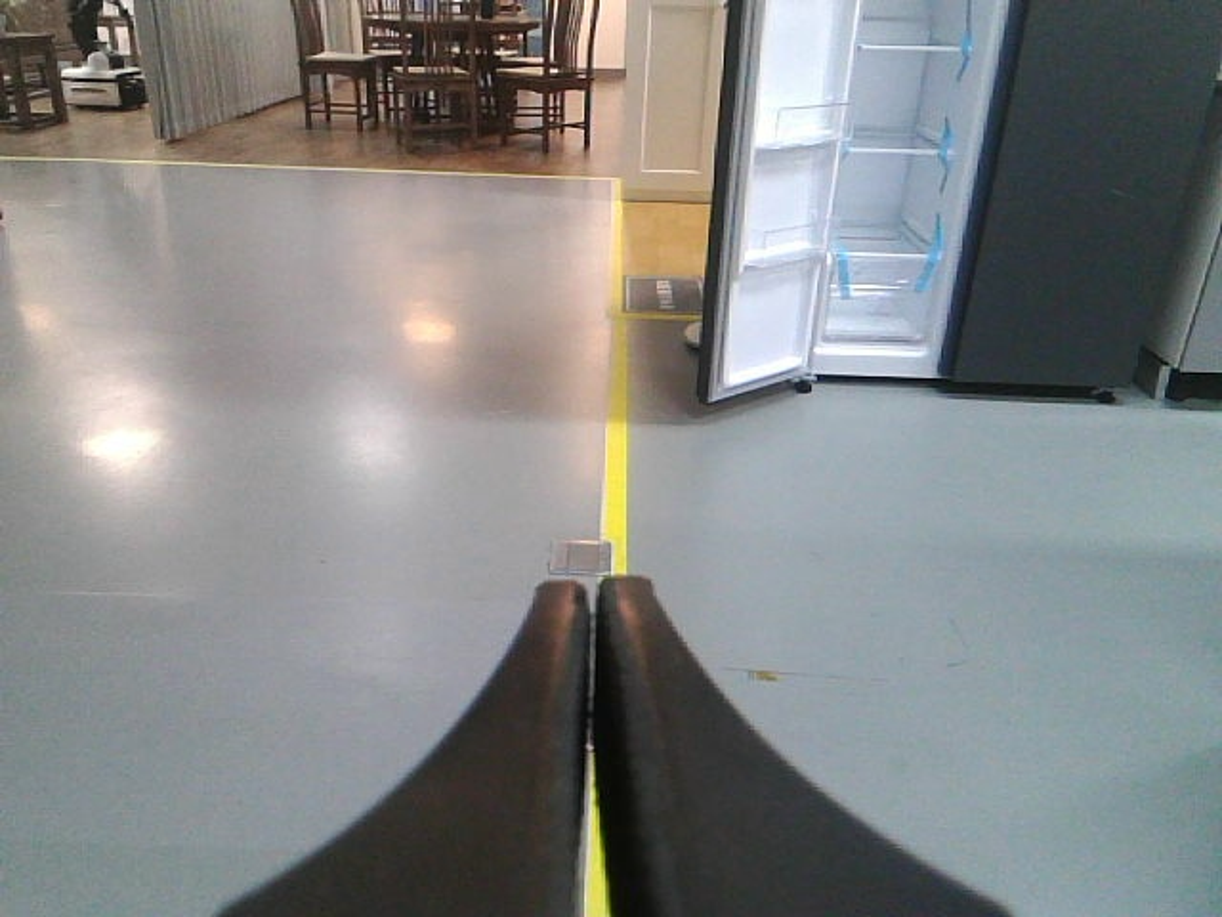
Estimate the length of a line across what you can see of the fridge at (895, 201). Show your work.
Real size ≈ 116.5 cm
Opposite edges: (713, 201), (1179, 201)
Size in the image = 1179 − 713 = 466 px
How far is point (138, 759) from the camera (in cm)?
131.5
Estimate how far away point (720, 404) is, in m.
2.452
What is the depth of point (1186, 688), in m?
1.483
